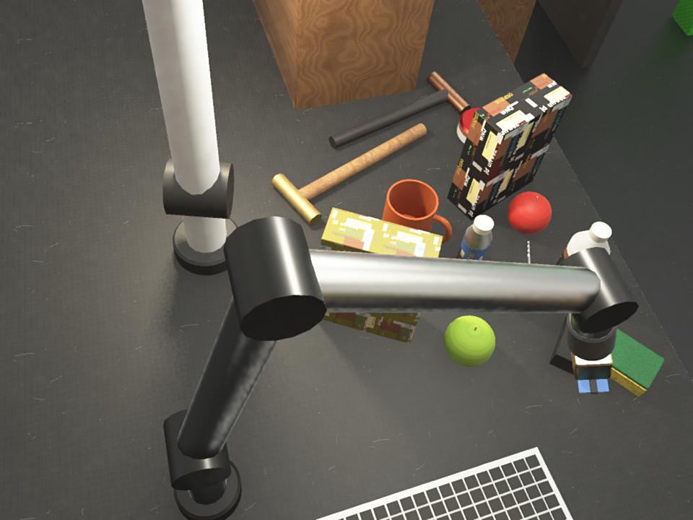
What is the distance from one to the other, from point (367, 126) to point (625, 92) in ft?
6.497

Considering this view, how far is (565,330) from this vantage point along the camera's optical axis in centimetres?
106.4

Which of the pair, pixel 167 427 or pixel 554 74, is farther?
pixel 554 74

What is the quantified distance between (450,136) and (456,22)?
356mm

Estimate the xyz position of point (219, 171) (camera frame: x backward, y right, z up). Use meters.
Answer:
(-0.977, -0.180, 0.126)

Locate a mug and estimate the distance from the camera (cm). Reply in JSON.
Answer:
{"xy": [413, 206], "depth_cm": 118.2}

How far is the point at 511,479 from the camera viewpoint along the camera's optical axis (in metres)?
0.943

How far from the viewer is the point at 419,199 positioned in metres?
1.162

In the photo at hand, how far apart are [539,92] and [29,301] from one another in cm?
86.1

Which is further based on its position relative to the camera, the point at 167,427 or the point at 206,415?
the point at 167,427

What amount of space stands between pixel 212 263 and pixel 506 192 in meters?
0.533

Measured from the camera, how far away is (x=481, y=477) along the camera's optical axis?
0.941 m

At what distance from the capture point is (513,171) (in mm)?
1178

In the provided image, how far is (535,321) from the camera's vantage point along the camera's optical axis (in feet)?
3.639

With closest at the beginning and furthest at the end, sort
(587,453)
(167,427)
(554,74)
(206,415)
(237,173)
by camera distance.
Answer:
(206,415) < (167,427) < (587,453) < (237,173) < (554,74)

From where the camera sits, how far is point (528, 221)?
1.160 metres

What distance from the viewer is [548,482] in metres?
0.945

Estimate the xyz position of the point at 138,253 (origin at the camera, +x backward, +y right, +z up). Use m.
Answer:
(-1.118, -0.337, 0.010)
